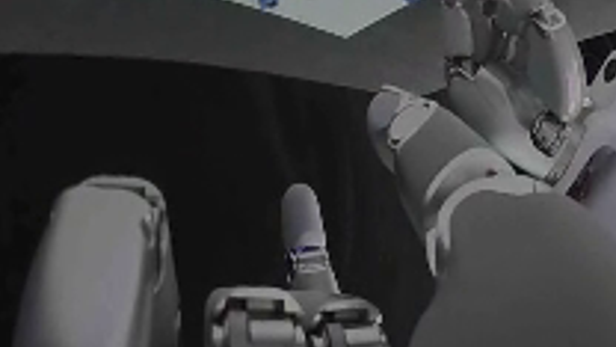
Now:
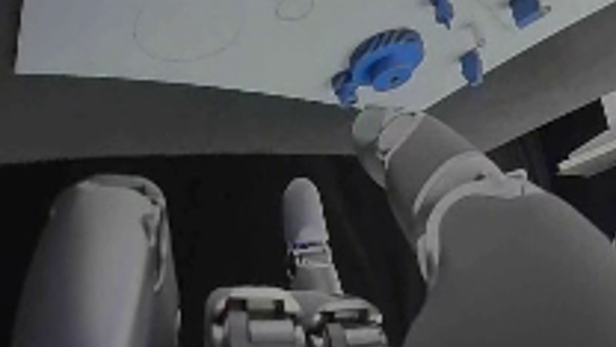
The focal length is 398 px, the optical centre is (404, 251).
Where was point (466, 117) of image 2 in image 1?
[406, 44]
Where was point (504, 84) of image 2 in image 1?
[446, 11]
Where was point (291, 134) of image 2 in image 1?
[213, 41]
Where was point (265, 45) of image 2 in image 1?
out of view
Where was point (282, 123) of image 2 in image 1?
[202, 26]
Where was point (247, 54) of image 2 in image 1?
out of view
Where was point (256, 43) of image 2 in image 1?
out of view
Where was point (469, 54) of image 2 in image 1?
out of view
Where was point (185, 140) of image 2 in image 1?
[97, 38]
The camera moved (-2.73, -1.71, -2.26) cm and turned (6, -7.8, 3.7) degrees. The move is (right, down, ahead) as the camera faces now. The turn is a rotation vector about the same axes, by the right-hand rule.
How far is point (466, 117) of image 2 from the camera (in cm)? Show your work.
In image 1: (406, 44)
Lens distortion: too large to triangulate
Depth ≈ 54.3 cm
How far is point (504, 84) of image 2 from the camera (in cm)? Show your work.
In image 1: (446, 11)
Lens distortion: too large to triangulate
Depth ≈ 46.8 cm
